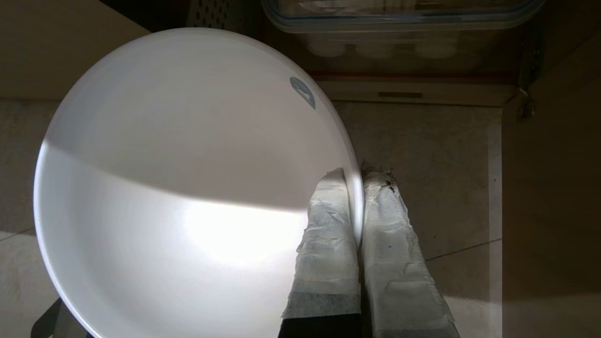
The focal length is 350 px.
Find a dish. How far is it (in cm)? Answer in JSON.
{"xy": [183, 206], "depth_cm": 15.8}
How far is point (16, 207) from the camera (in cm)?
86.8
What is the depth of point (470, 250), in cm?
62.9
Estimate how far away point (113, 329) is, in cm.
12.5
